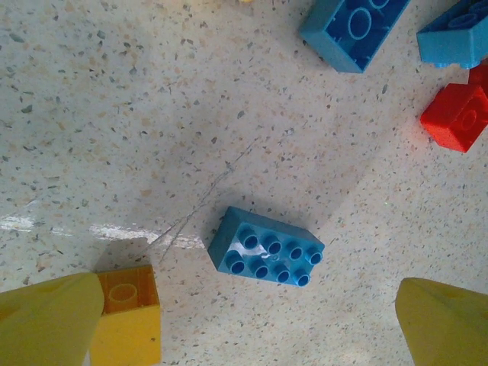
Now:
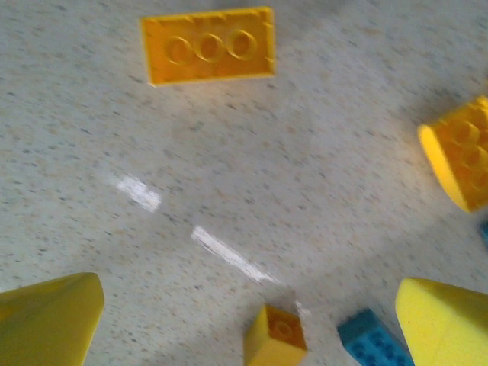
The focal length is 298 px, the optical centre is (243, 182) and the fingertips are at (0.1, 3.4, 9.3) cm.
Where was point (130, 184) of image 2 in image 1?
out of view
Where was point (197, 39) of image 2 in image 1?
out of view
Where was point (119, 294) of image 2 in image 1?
out of view
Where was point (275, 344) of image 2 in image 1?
[113, 320]
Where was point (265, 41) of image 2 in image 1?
out of view
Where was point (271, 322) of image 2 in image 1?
[103, 293]
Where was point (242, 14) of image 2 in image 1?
out of view
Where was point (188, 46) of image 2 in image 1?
out of view
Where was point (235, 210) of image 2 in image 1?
out of view
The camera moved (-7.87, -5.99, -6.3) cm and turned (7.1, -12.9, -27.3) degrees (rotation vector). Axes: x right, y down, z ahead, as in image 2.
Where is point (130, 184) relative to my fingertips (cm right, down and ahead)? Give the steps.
In image 1: out of view, so can't triangulate
Estimated depth ≈ 19.4 cm
Right of the camera = (x - centre x) × depth / focal length = (130 - 243) × 19.4 / 298 = -7.4 cm
Down from the camera = (y - centre y) × depth / focal length = (184 - 182) × 19.4 / 298 = 0.1 cm
Offset = (right, down, depth) - fingertips = (-7.4, 0.1, 19.4) - (0.1, 3.4, 9.3) = (-7.5, -3.3, 10.1) cm
If I closed now, would that point be between the fingertips? no
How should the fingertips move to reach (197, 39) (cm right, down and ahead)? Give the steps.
In image 1: out of view, so can't triangulate
Estimated depth ≈ 14.5 cm
Right of the camera = (x - centre x) × depth / focal length = (197 - 243) × 14.5 / 298 = -2.2 cm
Down from the camera = (y - centre y) × depth / focal length = (39 - 182) × 14.5 / 298 = -7.0 cm
Offset = (right, down, depth) - fingertips = (-2.2, -7.0, 14.5) - (0.1, 3.4, 9.3) = (-2.3, -10.4, 5.2) cm
If I closed now, would that point be between the fingertips? no
